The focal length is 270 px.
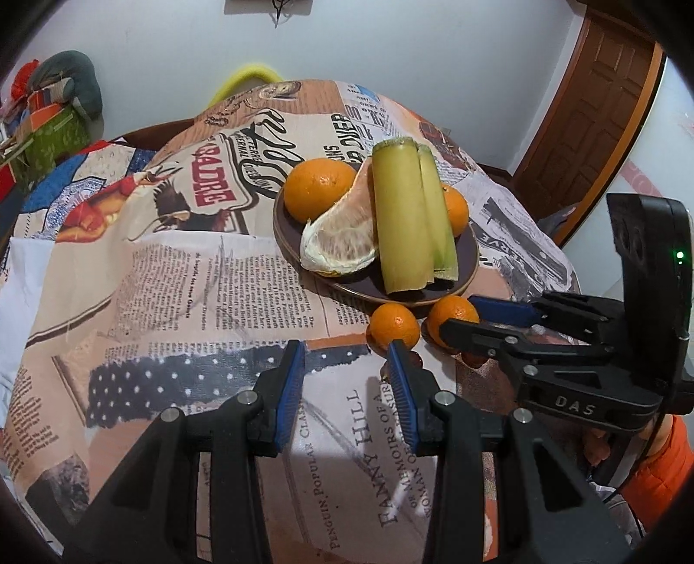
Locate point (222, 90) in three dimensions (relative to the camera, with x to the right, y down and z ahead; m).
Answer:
(-0.619, -0.935, 0.960)

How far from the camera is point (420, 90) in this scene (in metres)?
1.27

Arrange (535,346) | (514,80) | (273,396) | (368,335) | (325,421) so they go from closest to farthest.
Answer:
(273,396)
(535,346)
(325,421)
(368,335)
(514,80)

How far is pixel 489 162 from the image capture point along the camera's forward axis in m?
1.88

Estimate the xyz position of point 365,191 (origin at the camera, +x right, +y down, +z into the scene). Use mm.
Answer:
(13, -66, 191)

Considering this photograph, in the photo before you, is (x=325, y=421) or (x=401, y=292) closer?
(x=325, y=421)

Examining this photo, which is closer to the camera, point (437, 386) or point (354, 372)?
point (437, 386)

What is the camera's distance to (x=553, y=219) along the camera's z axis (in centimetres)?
134.8

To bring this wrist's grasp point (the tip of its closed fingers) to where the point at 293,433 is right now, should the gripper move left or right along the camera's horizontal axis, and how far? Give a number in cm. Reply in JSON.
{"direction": "left", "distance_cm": 2.8}

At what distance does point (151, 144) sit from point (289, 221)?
2.556 feet

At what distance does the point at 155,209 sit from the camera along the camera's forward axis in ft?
0.62

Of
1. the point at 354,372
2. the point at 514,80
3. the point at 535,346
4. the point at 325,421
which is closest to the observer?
the point at 535,346

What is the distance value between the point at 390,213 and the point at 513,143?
2.37m

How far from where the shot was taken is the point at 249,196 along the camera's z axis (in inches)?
9.14

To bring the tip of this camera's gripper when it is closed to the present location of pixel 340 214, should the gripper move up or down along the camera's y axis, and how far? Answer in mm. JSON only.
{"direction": "up", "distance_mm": 79}

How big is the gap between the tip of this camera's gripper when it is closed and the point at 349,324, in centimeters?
4.5

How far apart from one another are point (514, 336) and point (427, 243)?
82mm

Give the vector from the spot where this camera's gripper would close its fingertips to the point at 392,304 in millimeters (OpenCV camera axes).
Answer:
(27, -19, 33)

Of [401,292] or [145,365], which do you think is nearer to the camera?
[145,365]

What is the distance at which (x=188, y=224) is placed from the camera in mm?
186

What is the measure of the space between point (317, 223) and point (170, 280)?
111 mm

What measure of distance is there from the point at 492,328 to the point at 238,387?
143 mm

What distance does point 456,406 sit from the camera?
0.07m

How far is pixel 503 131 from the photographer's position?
1624 mm

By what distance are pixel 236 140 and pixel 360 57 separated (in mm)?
1251

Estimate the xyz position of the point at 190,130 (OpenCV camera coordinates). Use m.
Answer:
(-0.324, -0.306, 0.414)

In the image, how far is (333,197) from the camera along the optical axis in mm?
191
